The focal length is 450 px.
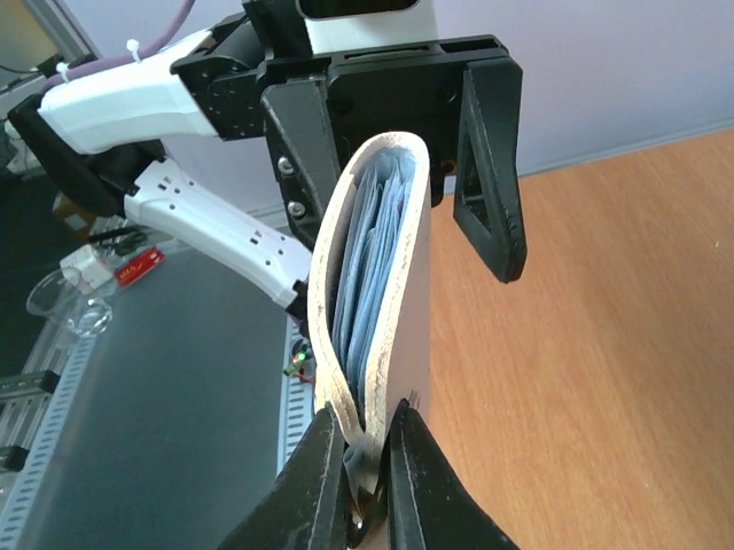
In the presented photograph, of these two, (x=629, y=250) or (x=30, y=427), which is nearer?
(x=629, y=250)

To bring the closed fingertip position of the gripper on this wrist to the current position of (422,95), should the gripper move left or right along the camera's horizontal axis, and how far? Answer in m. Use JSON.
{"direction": "right", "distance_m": 0.022}

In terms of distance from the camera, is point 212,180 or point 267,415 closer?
point 267,415

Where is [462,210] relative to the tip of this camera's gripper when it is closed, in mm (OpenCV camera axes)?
(39, -59, 88)

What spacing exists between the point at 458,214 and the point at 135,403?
0.60 m

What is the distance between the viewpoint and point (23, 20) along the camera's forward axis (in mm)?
647

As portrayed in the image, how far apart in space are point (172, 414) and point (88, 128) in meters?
0.39

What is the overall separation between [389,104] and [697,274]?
0.53 metres

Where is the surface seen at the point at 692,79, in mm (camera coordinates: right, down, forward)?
(491, -287, 666)

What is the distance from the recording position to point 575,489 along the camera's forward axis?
0.43 metres

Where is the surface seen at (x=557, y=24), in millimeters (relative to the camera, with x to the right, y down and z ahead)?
(260, -331, 597)

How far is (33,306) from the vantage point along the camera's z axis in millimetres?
671

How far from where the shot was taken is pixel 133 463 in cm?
56.9

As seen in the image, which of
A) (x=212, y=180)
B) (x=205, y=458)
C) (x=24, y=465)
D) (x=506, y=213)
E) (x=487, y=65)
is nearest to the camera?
(x=506, y=213)

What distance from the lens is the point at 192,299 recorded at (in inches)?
28.76

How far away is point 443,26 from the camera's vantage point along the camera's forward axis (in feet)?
1.95

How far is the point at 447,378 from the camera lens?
0.53 meters

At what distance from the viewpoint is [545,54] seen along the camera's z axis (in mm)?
627

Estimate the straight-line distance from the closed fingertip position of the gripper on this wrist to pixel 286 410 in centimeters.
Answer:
49.1

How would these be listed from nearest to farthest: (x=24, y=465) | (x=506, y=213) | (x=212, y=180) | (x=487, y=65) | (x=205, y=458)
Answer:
1. (x=506, y=213)
2. (x=487, y=65)
3. (x=205, y=458)
4. (x=24, y=465)
5. (x=212, y=180)

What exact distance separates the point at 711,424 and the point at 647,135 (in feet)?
1.63

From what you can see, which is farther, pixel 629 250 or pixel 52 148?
pixel 629 250

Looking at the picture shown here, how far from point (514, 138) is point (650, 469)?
41.9 cm

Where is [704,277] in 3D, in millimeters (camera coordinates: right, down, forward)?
(399, 7, 522)

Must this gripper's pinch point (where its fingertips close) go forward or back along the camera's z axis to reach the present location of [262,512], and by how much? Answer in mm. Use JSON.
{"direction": "back", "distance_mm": 40}

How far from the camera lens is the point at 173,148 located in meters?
0.71

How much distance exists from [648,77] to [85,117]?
28.75 inches
